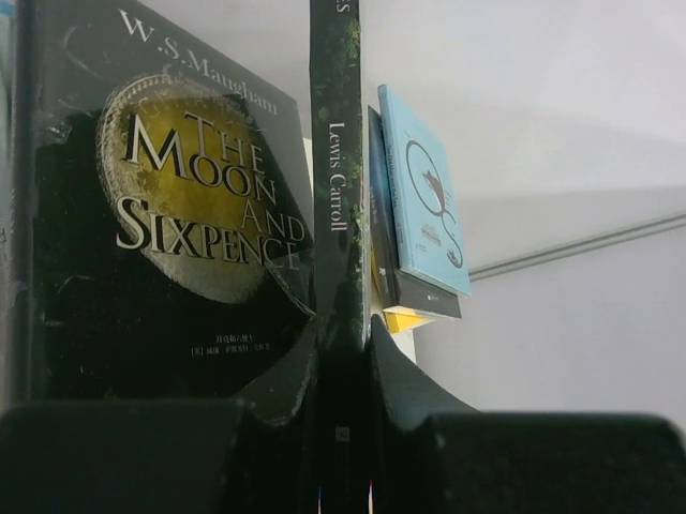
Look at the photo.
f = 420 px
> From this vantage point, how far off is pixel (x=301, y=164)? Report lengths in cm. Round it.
~26 centimetres.
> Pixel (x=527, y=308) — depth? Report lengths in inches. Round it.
~42 inches.
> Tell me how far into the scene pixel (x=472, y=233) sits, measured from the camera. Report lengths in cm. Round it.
~98 centimetres.
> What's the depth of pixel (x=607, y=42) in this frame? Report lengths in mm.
~495 millimetres.
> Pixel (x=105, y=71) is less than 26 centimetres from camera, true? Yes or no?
Yes.
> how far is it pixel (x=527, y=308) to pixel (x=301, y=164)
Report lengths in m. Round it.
~0.97 metres.
